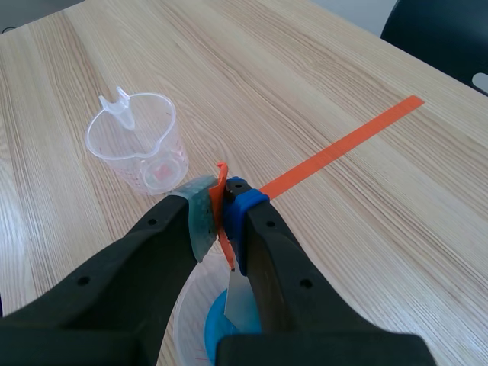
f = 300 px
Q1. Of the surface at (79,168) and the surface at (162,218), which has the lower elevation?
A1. surface at (79,168)

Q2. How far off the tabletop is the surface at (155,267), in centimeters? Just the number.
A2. 20.6

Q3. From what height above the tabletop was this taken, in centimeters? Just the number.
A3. 28.7

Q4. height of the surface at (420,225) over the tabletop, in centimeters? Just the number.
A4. 0.0

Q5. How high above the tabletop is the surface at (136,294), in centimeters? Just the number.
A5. 21.2

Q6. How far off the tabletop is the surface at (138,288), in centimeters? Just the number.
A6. 21.2

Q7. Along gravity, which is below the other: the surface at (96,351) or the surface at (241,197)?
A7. surface at (241,197)

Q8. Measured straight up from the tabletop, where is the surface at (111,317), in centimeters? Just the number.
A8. 22.0

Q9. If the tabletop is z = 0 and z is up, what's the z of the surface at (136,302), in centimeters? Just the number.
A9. 21.1

